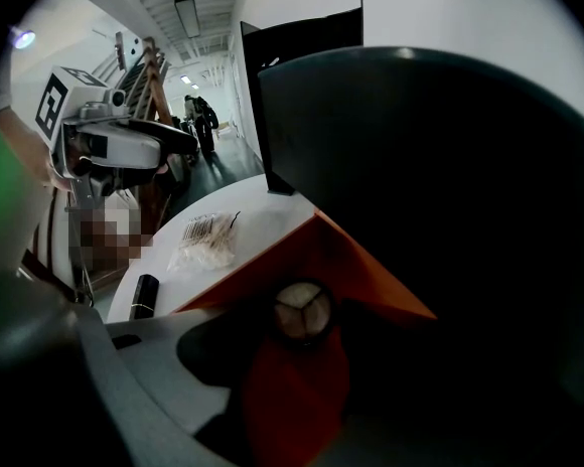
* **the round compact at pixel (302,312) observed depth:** 0.096 m
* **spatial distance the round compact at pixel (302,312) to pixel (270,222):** 0.121 m
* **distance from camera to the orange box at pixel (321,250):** 0.123 m
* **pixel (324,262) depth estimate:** 0.128 m
